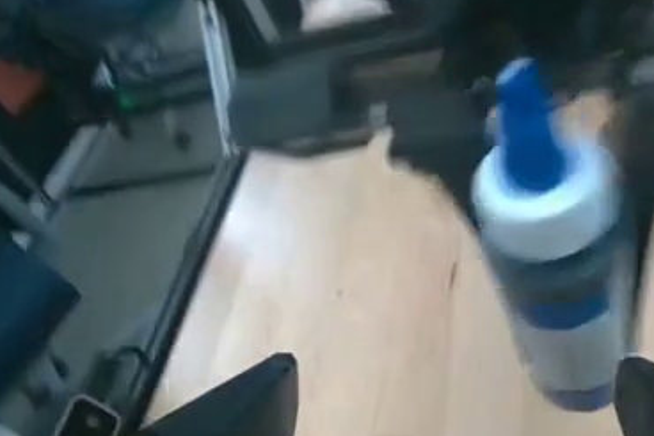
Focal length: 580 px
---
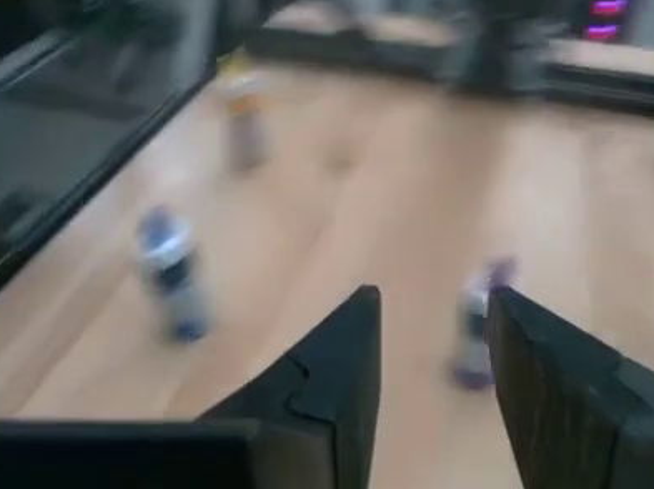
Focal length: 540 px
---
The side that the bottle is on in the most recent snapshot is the left.
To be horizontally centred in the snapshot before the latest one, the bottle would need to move left.
